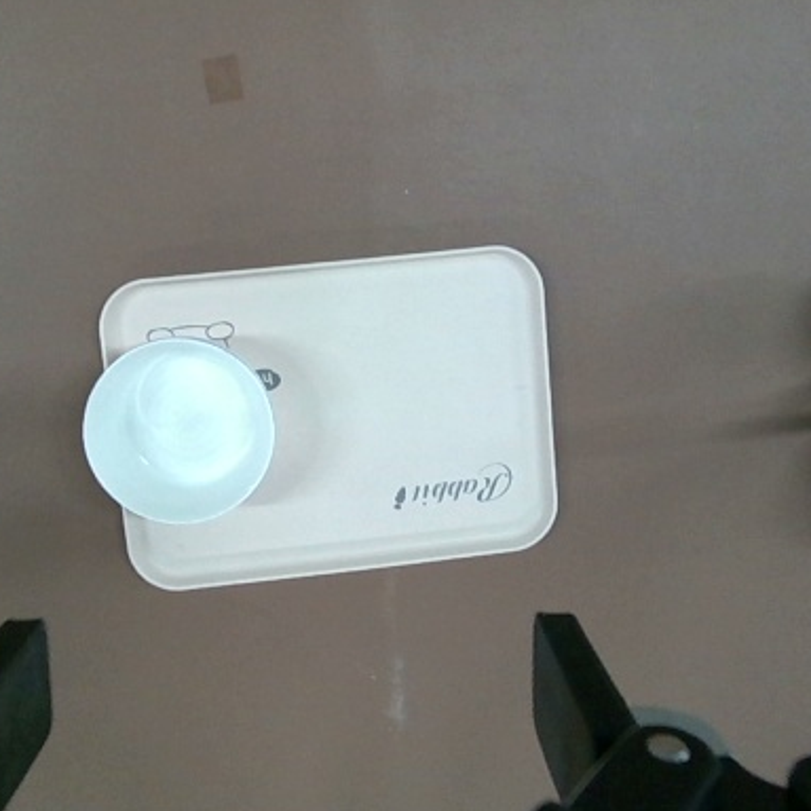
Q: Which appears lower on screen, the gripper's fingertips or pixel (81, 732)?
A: pixel (81, 732)
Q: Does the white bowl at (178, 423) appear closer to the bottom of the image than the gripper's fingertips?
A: no
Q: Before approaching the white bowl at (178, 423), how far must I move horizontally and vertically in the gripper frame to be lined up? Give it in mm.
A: 105 left / 41 down
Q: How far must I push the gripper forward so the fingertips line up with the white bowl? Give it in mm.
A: 390
